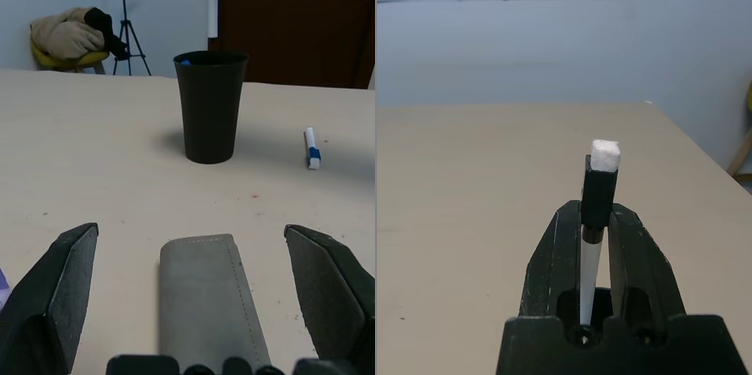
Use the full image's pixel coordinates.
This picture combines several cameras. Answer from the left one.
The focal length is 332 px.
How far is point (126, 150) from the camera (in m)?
0.440
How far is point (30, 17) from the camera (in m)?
1.610
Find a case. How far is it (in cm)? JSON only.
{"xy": [210, 293], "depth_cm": 20.2}
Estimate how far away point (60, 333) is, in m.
0.083
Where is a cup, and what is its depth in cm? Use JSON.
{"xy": [210, 103], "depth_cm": 34.7}
